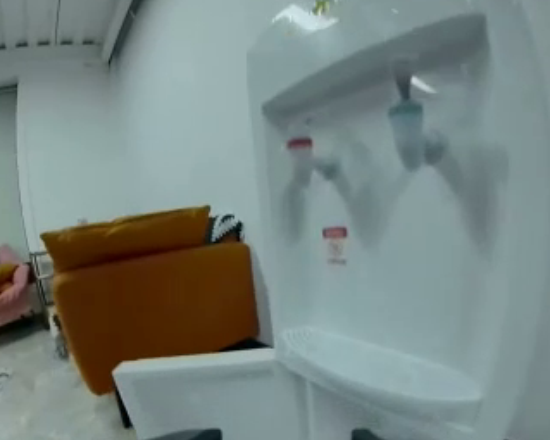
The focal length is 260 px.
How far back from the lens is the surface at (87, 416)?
About 67.3 centimetres

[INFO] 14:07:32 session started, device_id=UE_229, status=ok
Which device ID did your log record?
UE_229

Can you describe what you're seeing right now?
I see a white water dispenser with two taps up close, its lower door open, and an orange sofa or chair by a white wall behind it.

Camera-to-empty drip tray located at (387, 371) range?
About 19.9 centimetres

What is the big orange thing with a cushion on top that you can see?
A sofa or chair

